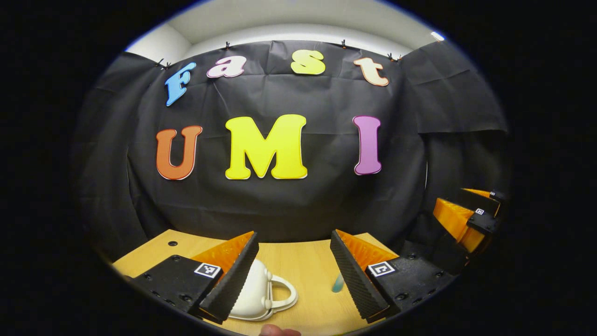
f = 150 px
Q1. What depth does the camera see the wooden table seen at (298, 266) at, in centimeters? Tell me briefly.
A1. Somewhere near 44.7 centimeters.

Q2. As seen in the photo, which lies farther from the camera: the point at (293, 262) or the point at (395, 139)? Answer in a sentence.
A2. The point at (395, 139) sits farther back.

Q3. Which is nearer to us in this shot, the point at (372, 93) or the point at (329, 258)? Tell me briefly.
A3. The point at (329, 258), it seems.

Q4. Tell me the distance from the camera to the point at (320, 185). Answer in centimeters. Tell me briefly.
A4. Estimated at 60.3 centimeters.

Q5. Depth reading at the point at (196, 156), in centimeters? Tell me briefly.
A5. Approximately 56.7 centimeters.

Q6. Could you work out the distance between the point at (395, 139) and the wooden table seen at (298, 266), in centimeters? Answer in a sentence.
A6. It's about 79.4 centimeters.

